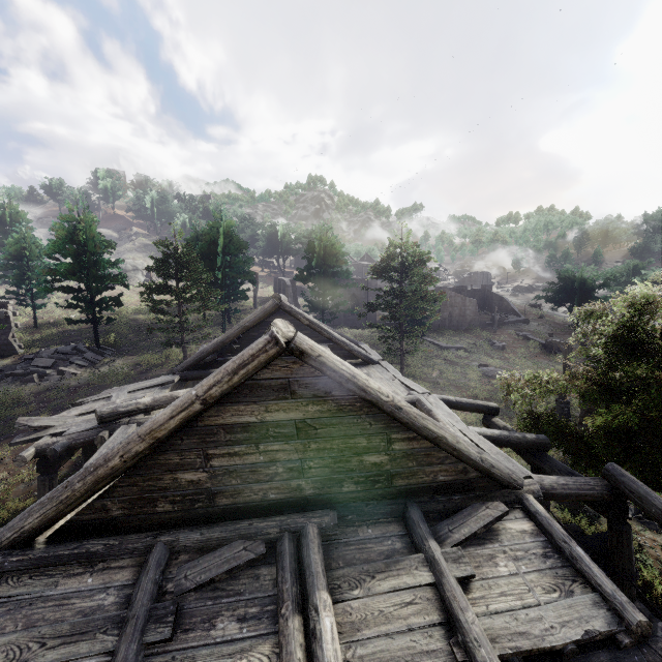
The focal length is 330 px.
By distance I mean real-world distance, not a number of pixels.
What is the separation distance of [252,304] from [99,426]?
38.5 m

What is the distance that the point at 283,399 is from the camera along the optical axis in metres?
5.24

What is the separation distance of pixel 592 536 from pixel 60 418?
15.4 meters

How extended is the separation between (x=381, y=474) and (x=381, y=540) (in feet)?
3.22

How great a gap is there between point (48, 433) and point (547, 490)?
12646 millimetres

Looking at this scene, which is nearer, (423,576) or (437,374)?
(423,576)

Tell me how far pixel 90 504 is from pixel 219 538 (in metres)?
2.04

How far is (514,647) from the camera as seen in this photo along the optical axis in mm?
4055

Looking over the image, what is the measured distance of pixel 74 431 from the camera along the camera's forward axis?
29.7 ft

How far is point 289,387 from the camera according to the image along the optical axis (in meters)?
5.22

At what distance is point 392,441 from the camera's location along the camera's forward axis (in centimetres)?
568

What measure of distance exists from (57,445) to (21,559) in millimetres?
4785

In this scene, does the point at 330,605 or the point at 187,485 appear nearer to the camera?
the point at 330,605

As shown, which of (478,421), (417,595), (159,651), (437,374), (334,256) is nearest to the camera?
(159,651)

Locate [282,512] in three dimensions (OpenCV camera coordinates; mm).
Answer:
(-809, 3053, 5566)

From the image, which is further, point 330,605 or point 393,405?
point 393,405

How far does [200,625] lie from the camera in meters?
4.16

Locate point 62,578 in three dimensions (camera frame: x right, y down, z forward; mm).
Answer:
(-3744, 3456, 4617)

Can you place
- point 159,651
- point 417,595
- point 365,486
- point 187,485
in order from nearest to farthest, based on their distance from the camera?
point 159,651 → point 417,595 → point 187,485 → point 365,486

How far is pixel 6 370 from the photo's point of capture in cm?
2219

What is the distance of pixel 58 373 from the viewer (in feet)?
72.8

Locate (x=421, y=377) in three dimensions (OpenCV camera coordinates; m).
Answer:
(7.20, 3.66, 26.33)

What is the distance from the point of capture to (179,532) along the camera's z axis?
5152 mm
